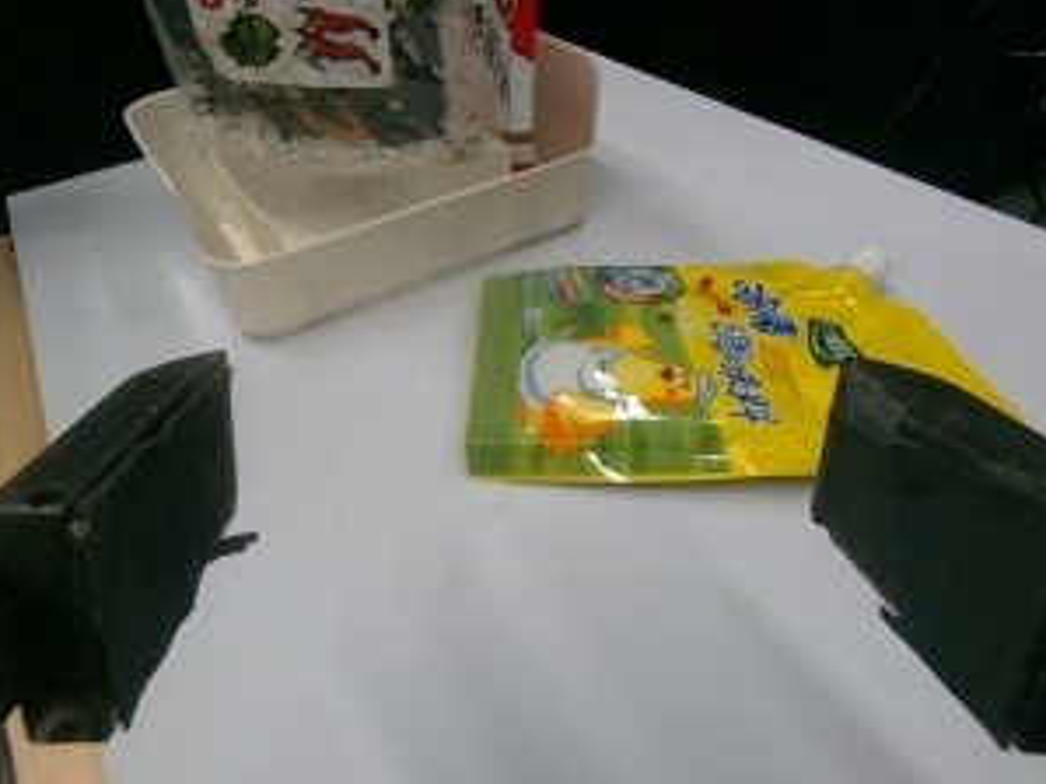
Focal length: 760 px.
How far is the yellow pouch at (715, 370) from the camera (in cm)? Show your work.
Real size: about 20.2 cm
Endpoints: (470, 384), (959, 357)
Size in the image = sqrt((959 - 470)^2 + (384 - 357)^2) = 490 px
Distance = focal length * real size / size in the image = 760 * 20.2 / 490 = 31.3 cm
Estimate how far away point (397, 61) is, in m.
0.357
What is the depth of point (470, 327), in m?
0.382
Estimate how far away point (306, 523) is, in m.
0.294
